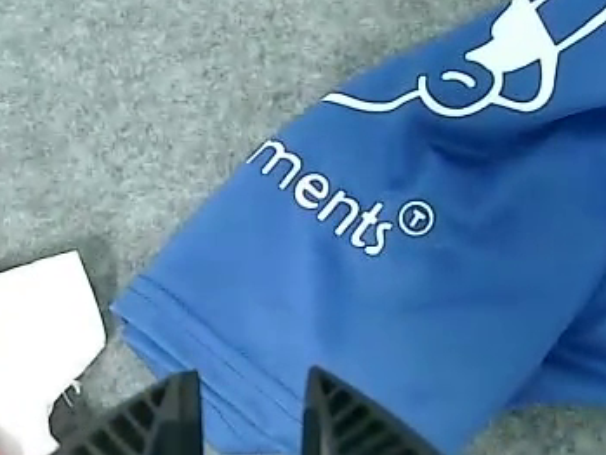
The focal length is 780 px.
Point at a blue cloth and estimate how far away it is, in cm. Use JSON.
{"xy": [551, 200], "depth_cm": 26.8}
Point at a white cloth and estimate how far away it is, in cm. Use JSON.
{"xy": [2, 342], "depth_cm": 27.8}
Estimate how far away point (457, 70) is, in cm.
27.0
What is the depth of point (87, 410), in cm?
30.7
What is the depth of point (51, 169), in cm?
32.1
